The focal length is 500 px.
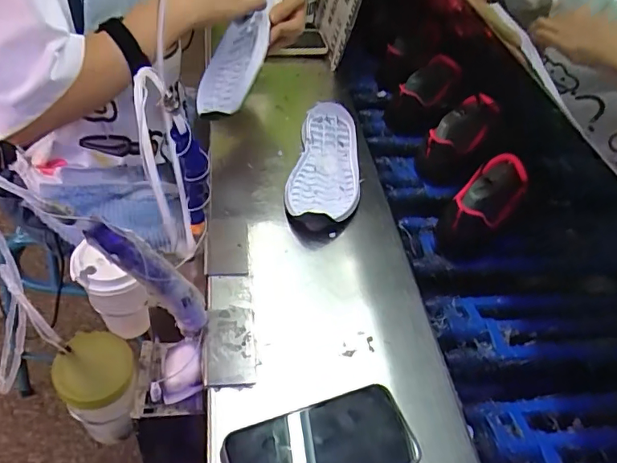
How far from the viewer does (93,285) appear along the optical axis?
1.833 feet

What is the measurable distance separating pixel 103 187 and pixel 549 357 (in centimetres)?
65.1

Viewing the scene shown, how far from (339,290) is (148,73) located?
30.4 cm

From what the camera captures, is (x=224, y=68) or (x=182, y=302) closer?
(x=182, y=302)

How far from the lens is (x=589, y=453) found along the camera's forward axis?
0.520 meters

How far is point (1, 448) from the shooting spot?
1.125 meters

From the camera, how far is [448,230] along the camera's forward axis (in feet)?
2.295

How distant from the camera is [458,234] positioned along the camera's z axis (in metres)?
0.701

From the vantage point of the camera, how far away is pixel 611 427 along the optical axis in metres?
0.545

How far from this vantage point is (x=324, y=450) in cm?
42.7

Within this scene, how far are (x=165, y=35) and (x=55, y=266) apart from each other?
527 millimetres

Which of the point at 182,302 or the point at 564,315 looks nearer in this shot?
the point at 182,302

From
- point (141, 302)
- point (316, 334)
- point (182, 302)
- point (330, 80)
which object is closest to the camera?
point (182, 302)

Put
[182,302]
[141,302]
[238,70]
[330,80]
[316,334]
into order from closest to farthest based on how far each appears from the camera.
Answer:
[182,302] < [316,334] < [141,302] < [238,70] < [330,80]

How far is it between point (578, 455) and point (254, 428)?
0.341 metres

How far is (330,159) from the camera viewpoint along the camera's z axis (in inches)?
29.60

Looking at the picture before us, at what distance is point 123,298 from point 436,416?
0.370m

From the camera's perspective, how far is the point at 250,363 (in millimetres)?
498

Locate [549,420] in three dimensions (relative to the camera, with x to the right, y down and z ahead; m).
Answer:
(0.261, 0.205, 0.545)

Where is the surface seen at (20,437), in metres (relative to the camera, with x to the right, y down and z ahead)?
(-0.660, 0.472, 1.151)

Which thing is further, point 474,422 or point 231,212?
point 231,212

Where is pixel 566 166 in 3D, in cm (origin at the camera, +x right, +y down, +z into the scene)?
(44.8, -11.2, 87.0)

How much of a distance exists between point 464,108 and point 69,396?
2.139ft
